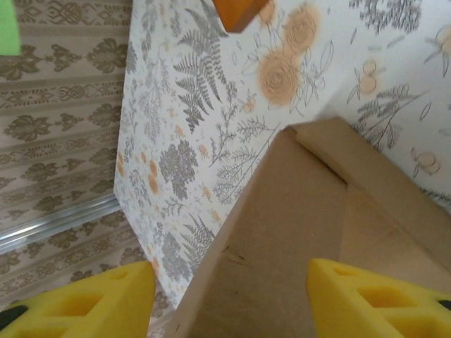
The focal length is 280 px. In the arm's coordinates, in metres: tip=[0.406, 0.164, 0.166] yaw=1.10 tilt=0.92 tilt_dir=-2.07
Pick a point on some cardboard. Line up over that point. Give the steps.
Cardboard: pixel (325, 196)
Where the gripper would land: (374, 186)
Error right in the picture ≈ -0.016 m
Error up in the picture ≈ -0.006 m
Picture right, in the arm's axes = (cos(yaw), sin(yaw)) = (cos(1.10), sin(1.10)) = (0.454, 0.891)
Picture up, in the arm's axes = (-sin(yaw), cos(yaw)) = (-0.891, 0.454)
Move = error right × picture right + error up × picture up = -0.016 × (0.454, 0.891) + (-0.006) × (-0.891, 0.454) = (-0.002, -0.017) m
New position = tip + move = (0.406, 0.164) + (-0.002, -0.017) = (0.404, 0.147) m
Distance to move = √((-0.002)² + (-0.017)²) = 0.017 m
Lined up before the move (within 0.02 m)? 0.017 < 0.02, so yes
